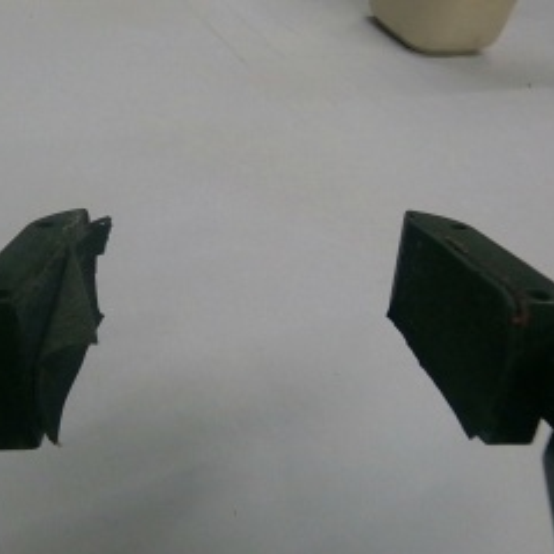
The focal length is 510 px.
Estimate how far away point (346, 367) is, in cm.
16.5
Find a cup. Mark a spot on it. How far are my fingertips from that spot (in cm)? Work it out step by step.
Where the fingertips would meet: at (242, 256), depth ≈ 10.8 cm
Cup: at (441, 24), depth ≈ 33.8 cm
Forward = object depth - fingertip depth = 33.8 - 10.8 = 23.0 cm
Right of the fingertips ≈ 14.5 cm
Down from the fingertips ≈ -16.7 cm
Straight-line distance = √(forward² + right² + down²) = √(23.0² + 14.5² + (-16.7)²) = 31.9 cm
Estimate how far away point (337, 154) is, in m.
0.253
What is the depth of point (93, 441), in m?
0.136
